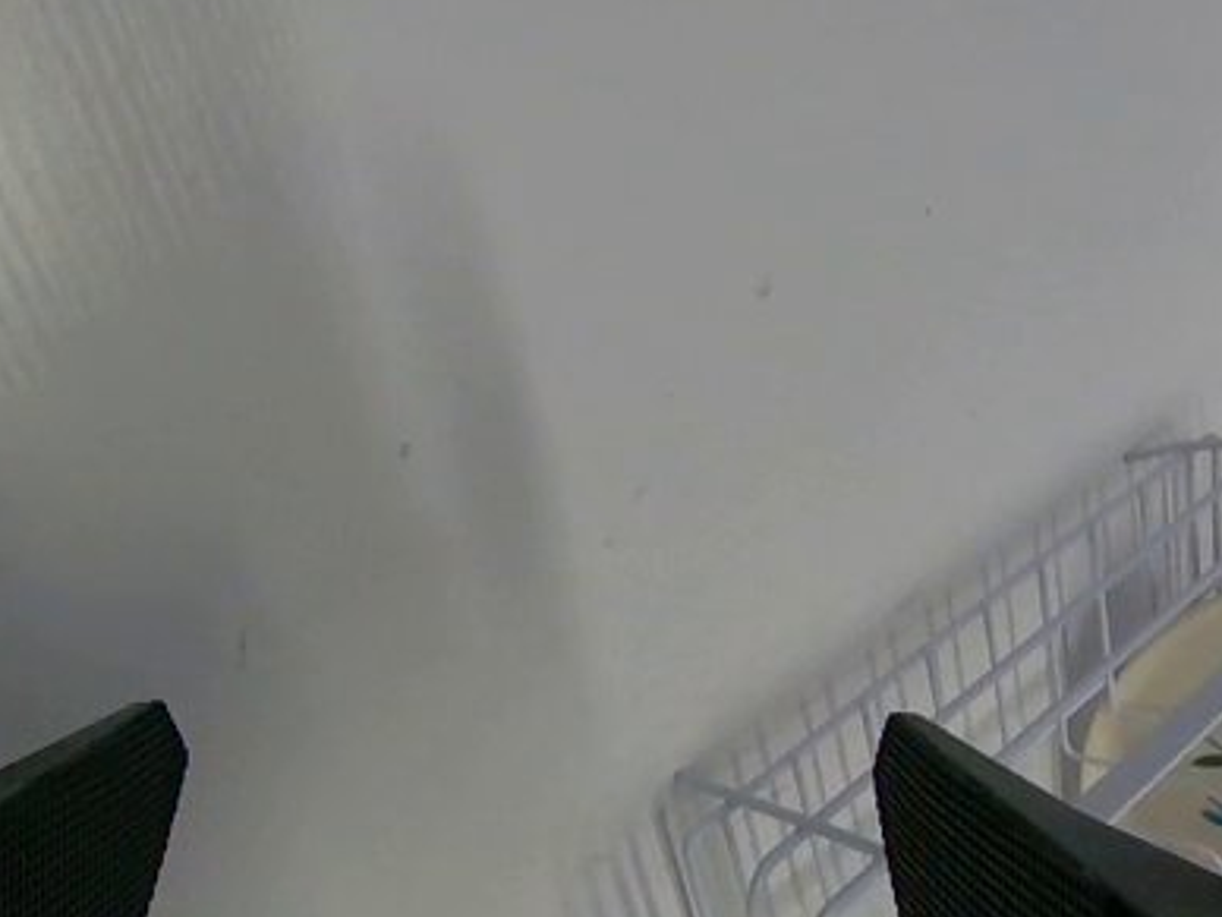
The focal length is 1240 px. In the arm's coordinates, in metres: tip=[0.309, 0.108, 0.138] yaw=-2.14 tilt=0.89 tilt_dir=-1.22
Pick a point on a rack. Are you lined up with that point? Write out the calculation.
Rack: pixel (1009, 653)
Spot straight below the gripper: (163, 555)
Error right in the image ≈ 0.297 m
Error up in the image ≈ -0.067 m
Image right, in the arm's axes = (cos(yaw), sin(yaw)) = (cos(-2.14), sin(-2.14)) = (-0.539, -0.842)
Image up, in the arm's axes = (-sin(yaw), cos(yaw)) = (0.842, -0.539)
Move = error right × image right + error up × image up = 0.297 × (-0.539, -0.842) + (-0.067) × (0.842, -0.539) = (-0.216, -0.214) m
Target = tip + move = (0.309, 0.108) + (-0.216, -0.214) = (0.093, -0.106) m
Distance to move = √((-0.216)² + (-0.214)²) = 0.304 m
Lined up (within 0.02 m)? 0.304 ≥ 0.02, so no
